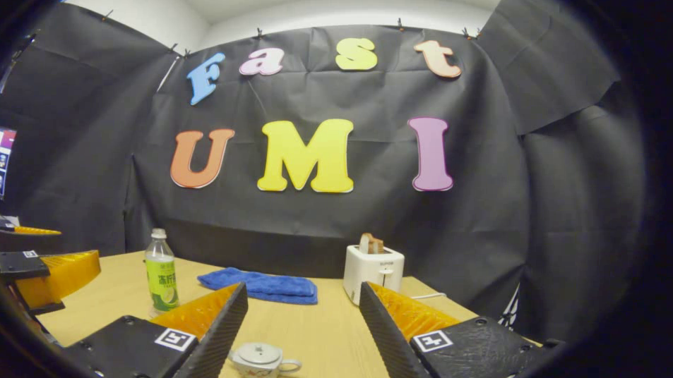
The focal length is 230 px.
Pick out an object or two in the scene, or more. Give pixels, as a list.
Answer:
- small white teapot (261, 360)

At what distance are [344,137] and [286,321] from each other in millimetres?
705

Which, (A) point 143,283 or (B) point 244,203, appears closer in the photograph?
(A) point 143,283

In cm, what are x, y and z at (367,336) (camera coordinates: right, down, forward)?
(7.7, 34.7, 37.0)

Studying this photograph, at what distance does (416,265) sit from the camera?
0.773 m

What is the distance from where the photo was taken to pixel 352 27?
0.944 m

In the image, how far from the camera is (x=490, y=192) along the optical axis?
724 millimetres

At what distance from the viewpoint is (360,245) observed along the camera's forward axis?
688mm

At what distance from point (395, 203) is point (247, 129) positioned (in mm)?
672

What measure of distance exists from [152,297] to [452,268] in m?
0.931

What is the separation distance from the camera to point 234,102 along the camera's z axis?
0.885 m

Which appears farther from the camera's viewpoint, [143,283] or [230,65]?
[230,65]

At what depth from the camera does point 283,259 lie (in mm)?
765

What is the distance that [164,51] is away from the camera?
836 mm

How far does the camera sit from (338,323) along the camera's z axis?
434mm

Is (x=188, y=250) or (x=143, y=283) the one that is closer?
(x=143, y=283)

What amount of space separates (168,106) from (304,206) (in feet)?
3.168

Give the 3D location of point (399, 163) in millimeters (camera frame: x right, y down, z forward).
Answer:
(227, -103, 779)
